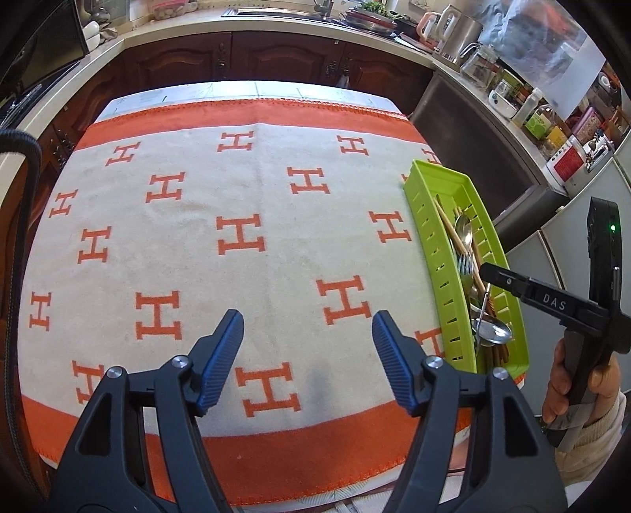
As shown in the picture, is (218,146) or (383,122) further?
(383,122)

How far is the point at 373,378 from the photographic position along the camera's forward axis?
0.624 ft

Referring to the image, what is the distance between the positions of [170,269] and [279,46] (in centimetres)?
74.0

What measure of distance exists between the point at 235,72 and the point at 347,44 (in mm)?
377

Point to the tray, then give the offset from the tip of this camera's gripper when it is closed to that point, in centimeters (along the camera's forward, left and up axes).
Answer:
[435,252], offset (11.7, -14.4, 2.9)

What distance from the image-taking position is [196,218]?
0.231m

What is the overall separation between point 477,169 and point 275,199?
700mm

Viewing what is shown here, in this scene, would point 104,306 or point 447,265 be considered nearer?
point 104,306

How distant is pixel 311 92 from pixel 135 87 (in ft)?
2.005

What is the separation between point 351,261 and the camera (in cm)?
24.5

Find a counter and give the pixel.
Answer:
(236,23)

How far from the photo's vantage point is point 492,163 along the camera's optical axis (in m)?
0.546

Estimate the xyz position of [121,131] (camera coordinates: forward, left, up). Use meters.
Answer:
(0.274, 0.309, 0.191)

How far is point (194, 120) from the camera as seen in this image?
0.309 m

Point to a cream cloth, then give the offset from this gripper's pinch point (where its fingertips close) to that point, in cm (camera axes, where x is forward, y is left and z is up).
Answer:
(196, 220), offset (9.9, 11.6, 6.2)

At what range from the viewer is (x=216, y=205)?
0.244 metres

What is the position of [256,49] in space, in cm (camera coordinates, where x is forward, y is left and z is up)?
(54.7, 16.1, 61.2)

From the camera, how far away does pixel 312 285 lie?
0.223 m

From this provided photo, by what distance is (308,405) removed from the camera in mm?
169

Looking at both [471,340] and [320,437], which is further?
[471,340]
